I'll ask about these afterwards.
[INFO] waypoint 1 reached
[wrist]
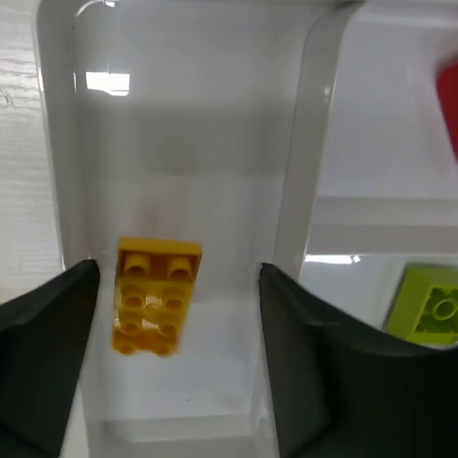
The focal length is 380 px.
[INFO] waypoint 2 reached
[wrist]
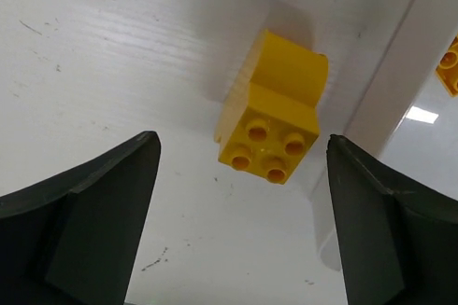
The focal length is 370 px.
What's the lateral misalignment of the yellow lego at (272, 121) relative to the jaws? That's 1.4 cm to the right.
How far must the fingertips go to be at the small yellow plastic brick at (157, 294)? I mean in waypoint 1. 1.2 cm away.
